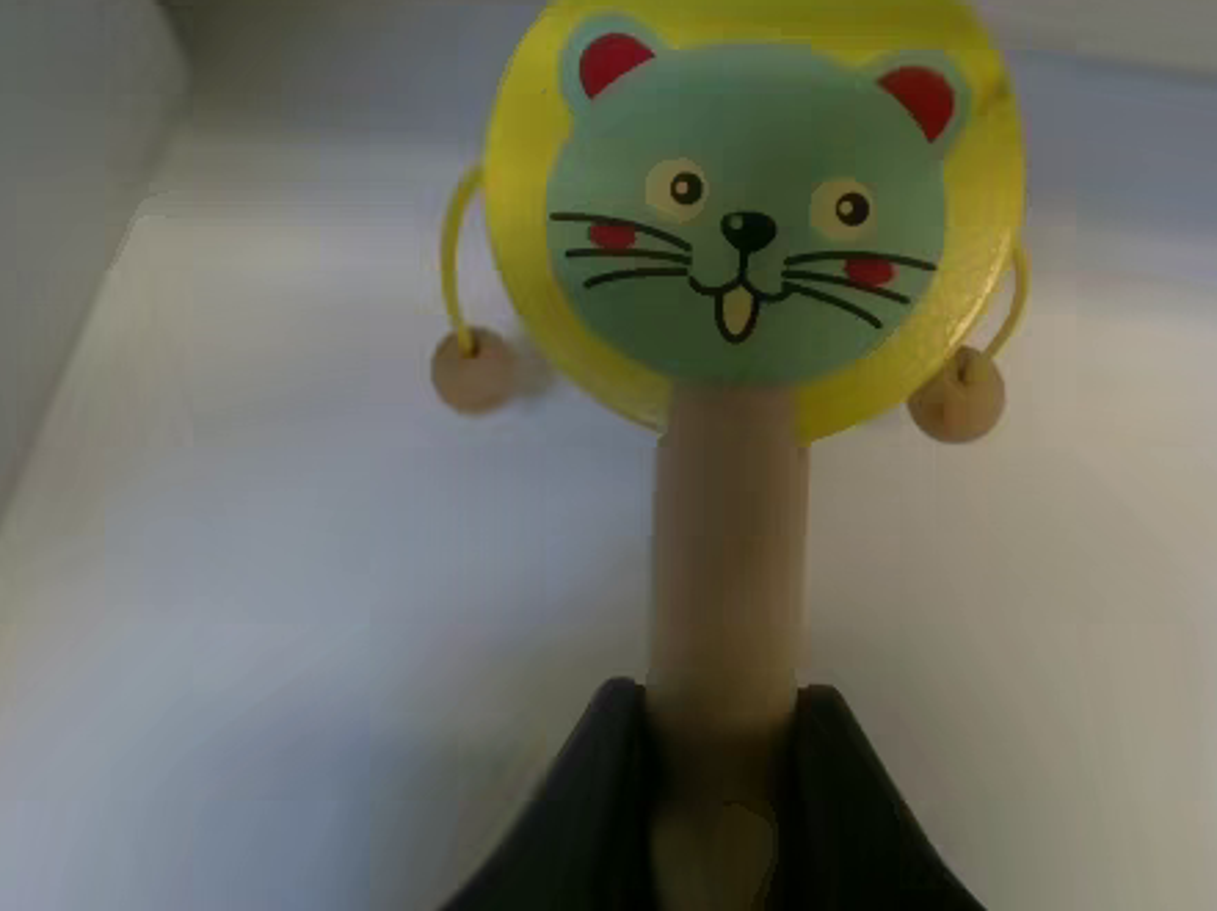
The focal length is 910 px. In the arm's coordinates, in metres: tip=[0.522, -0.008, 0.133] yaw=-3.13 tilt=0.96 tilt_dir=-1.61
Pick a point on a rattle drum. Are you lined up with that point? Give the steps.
Rattle drum: at (752, 194)
Spot straight below the gripper: (721, 700)
Error right in the image ≈ 0.000 m
Error up in the image ≈ 0.048 m
Image right, in the arm's axes = (cos(yaw), sin(yaw)) = (cos(-3.13), sin(-3.13)) = (-1.000, -0.012)
Image up, in the arm's axes = (-sin(yaw), cos(yaw)) = (0.012, -1.000)
Move = error right · image right + error up · image up = 0.000 · (-1.000, -0.012) + 0.048 · (0.012, -1.000) = (0.001, -0.048) m
Target = tip + move = (0.522, -0.008) + (0.001, -0.048) = (0.523, -0.056) m
Length of the move = √(0.001² + (-0.048)²) = 0.048 m
Lined up (within 0.02 m)? 0.048 ≥ 0.02, so no
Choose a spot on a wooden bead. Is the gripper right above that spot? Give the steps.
Wooden bead: at (476, 371)
Spot straight below the gripper: (721, 700)
Error right in the image ≈ -0.038 m
Error up in the image ≈ 0.053 m
Image right, in the arm's axes = (cos(yaw), sin(yaw)) = (cos(-3.13), sin(-3.13)) = (-1.000, -0.012)
Image up, in the arm's axes = (-sin(yaw), cos(yaw)) = (0.012, -1.000)
Move = error right · image right + error up · image up = -0.038 · (-1.000, -0.012) + 0.053 · (0.012, -1.000) = (0.039, -0.053) m
Target = tip + move = (0.522, -0.008) + (0.039, -0.053) = (0.561, -0.061) m
Length of the move = √(0.039² + (-0.053)²) = 0.066 m
Lined up (within 0.02 m)? 0.066 ≥ 0.02, so no
